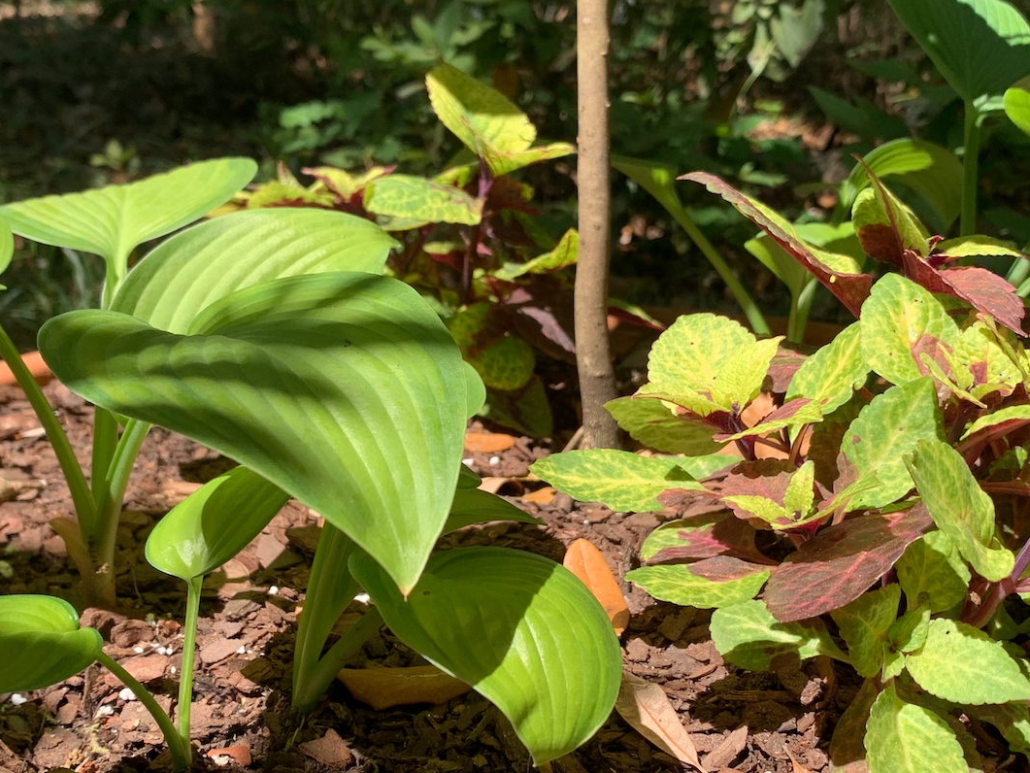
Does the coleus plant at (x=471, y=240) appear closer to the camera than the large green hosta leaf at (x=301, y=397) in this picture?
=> Nope.
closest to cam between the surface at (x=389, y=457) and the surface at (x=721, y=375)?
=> surface at (x=389, y=457)
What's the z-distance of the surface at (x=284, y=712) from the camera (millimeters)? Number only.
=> 565
